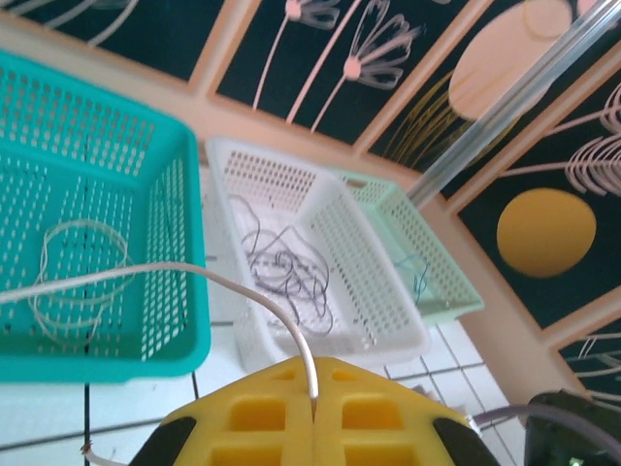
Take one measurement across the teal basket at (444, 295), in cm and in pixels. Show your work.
True size ≈ 33.7 cm
Edges: (373, 177), (457, 317)
Size in the image = √((457 - 373)² + (317 - 177)²) = 163 px
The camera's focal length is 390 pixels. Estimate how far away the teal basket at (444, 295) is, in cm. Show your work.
Distance from the camera = focal length · true size / size in the image = 390 · 33.7 / 163 = 80.6 cm
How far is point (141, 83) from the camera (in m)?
0.55
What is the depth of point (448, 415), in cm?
6.5
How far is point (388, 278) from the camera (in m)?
0.55
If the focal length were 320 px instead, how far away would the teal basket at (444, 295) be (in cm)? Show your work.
Distance from the camera = focal length · true size / size in the image = 320 · 33.7 / 163 = 66.2 cm
